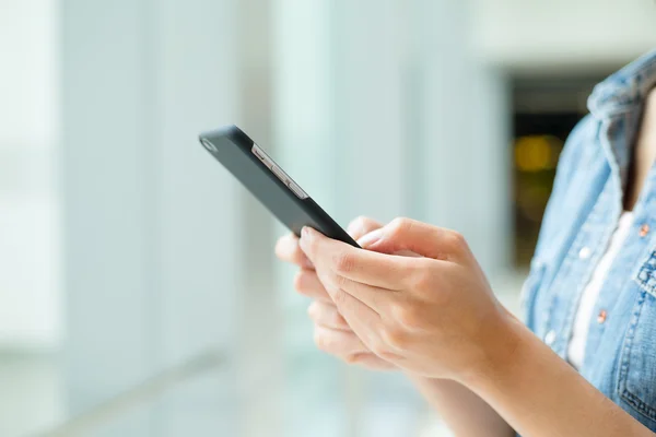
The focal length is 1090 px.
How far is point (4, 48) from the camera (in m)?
0.811
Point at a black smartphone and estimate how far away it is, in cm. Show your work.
Pixel: (269, 182)
Opposite edges: (209, 131), (359, 246)
Apparent size = √((359 - 209)² + (246 - 131)²) = 189 px
True size ≈ 11.3 cm
Depth = focal length · true size / apparent size = 1090 · 11.3 / 189 = 65.2 cm
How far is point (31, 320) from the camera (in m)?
0.846
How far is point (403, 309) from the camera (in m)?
0.619
